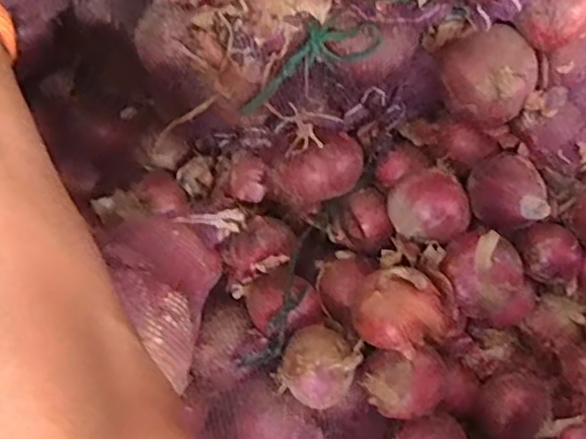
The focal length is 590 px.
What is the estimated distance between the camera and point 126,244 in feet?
1.254

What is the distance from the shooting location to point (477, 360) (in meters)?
0.652

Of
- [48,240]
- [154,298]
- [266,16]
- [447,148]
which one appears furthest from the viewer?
[447,148]

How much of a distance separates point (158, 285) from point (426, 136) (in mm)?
387

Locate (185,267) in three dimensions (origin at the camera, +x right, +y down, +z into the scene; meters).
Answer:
(-0.073, 0.033, 0.395)

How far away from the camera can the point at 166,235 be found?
403 millimetres

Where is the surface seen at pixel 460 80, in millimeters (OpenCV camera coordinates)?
(166, -138, 585)

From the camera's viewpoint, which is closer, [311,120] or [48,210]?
[48,210]

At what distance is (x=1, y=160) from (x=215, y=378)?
1.472ft

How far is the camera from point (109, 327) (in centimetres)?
21.0

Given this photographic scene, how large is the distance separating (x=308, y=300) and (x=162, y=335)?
28.8cm

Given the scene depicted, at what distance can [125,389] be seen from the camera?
19.9 centimetres

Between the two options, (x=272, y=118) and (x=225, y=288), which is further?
(x=225, y=288)

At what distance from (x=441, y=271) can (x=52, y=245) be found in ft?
1.481

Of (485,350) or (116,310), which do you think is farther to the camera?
(485,350)

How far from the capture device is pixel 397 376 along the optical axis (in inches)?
23.17

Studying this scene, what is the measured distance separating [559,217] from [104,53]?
0.578 metres

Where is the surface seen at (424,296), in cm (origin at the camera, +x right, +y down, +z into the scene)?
(12.8, 7.5, 57.2)

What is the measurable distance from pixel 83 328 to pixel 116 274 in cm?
14.9

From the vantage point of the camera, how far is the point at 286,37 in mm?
547

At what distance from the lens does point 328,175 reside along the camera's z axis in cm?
62.6

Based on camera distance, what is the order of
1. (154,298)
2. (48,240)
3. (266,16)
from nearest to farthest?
(48,240) < (154,298) < (266,16)

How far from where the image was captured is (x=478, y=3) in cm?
51.9
